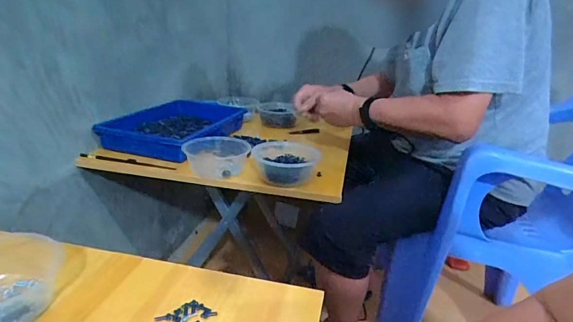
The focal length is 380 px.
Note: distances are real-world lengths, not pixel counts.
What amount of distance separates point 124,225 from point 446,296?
919mm

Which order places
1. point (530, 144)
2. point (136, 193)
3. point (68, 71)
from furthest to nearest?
point (136, 193)
point (68, 71)
point (530, 144)

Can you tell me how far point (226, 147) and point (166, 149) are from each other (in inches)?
5.21

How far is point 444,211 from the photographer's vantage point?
0.68 m

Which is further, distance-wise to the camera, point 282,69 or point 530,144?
point 282,69

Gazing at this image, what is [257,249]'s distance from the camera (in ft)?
3.40

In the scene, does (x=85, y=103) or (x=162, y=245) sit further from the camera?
(x=162, y=245)

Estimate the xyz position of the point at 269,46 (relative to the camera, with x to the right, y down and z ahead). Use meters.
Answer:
(-0.047, -0.320, 1.060)

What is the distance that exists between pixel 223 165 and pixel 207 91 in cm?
60.0

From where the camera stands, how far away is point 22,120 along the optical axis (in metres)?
0.65

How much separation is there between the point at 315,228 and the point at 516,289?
655 millimetres

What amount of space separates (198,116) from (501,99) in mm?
644

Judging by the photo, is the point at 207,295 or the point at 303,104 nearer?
the point at 207,295

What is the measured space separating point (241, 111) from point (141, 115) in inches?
9.72

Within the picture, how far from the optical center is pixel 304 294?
46.4cm

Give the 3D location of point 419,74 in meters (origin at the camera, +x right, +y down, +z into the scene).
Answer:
(0.240, -0.156, 0.686)

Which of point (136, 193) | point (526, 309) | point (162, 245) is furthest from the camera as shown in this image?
point (162, 245)

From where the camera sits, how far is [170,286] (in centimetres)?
44.8

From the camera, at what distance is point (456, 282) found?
1.14 metres

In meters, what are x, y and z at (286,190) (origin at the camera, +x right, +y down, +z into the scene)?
(0.000, 0.056, 0.716)

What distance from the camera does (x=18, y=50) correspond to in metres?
0.65

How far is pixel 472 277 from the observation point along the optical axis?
1.16 metres

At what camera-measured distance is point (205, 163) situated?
2.500 feet
